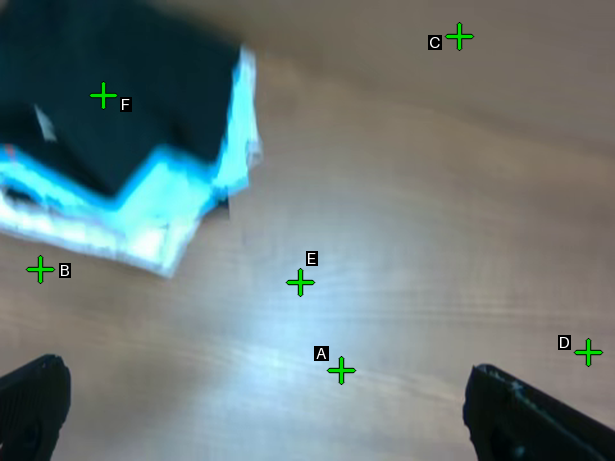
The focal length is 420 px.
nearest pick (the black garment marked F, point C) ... the black garment marked F
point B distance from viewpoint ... 0.425 meters
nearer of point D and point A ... point A
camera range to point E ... 0.495 meters
